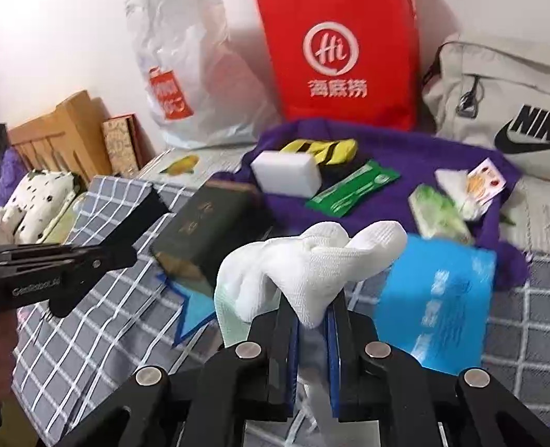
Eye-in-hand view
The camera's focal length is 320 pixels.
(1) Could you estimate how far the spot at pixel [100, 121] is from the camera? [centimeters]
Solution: 92.2
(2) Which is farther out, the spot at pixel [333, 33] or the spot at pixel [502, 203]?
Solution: spot at pixel [333, 33]
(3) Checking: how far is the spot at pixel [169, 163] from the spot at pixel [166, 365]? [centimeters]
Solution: 41.1
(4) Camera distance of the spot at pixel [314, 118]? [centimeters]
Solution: 50.9
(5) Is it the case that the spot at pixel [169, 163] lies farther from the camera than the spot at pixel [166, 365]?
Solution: yes
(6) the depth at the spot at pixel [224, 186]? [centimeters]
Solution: 37.8
